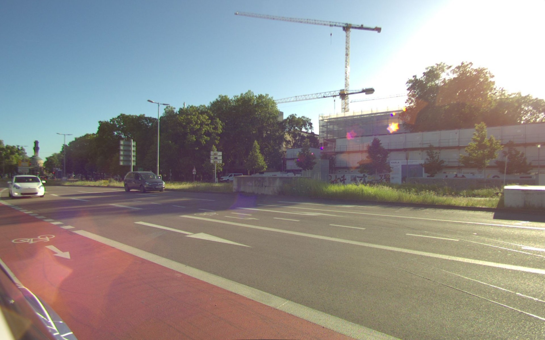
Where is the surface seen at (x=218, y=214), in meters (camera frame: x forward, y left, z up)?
(10.34, 1.82, -1.60)

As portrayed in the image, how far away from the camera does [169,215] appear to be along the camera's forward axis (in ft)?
34.1

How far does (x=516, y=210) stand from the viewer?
952 cm

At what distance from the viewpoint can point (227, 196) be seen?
60.0ft

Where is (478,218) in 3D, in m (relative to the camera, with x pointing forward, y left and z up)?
(8.34, -6.19, -1.43)

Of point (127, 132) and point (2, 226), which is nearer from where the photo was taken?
point (2, 226)

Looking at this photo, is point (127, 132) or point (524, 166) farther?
point (127, 132)

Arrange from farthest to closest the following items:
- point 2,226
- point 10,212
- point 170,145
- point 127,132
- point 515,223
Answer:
point 127,132 > point 170,145 > point 10,212 > point 2,226 > point 515,223

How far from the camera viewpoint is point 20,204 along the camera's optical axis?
15410 millimetres

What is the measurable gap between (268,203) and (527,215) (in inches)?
376

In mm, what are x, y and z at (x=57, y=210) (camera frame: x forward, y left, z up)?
(12167, 9055, -1737)

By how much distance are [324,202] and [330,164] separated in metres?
39.3

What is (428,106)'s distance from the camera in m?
51.1

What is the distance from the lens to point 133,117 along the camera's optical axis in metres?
74.8

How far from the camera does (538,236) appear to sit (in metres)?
6.10

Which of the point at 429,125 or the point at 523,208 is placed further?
the point at 429,125

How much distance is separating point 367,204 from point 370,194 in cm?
106

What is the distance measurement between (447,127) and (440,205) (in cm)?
4561

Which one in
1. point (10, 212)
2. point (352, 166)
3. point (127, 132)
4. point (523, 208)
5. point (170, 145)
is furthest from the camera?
point (127, 132)

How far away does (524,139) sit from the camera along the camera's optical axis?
123ft

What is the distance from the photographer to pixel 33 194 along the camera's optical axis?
1840 cm

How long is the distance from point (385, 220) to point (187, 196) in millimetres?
13695

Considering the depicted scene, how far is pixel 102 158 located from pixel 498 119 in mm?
88484
